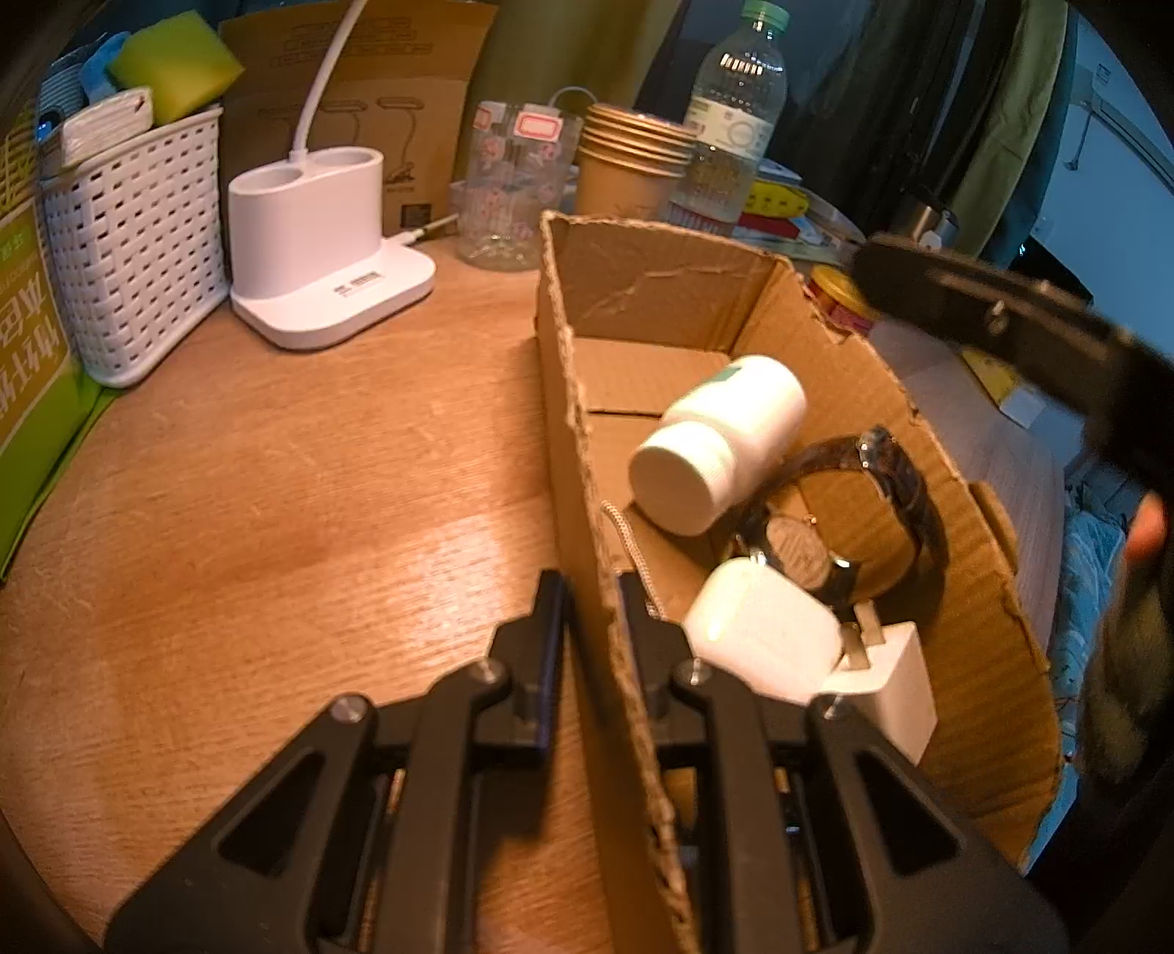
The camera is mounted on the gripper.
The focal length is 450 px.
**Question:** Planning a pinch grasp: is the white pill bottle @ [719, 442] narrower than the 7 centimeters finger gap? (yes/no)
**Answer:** Yes

